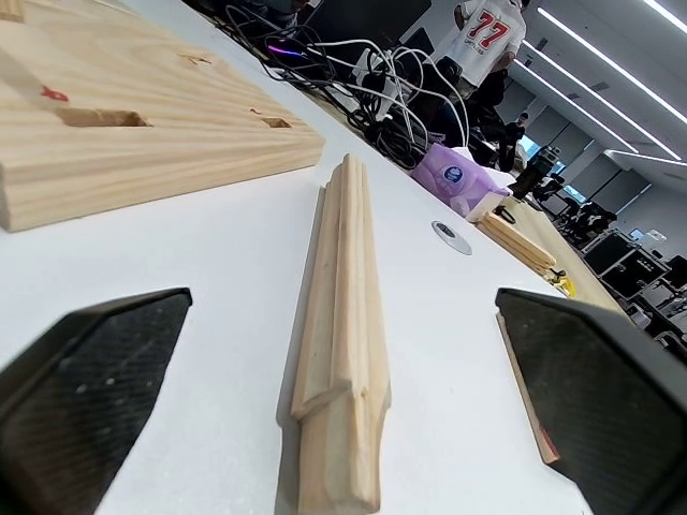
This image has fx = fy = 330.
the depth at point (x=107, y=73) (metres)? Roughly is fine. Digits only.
0.16
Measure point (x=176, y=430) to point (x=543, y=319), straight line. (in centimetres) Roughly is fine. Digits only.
10
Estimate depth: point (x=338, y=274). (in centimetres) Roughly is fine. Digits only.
14
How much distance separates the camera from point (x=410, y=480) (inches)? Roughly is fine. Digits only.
5
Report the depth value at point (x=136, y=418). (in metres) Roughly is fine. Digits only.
0.07
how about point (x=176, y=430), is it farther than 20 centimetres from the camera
No.
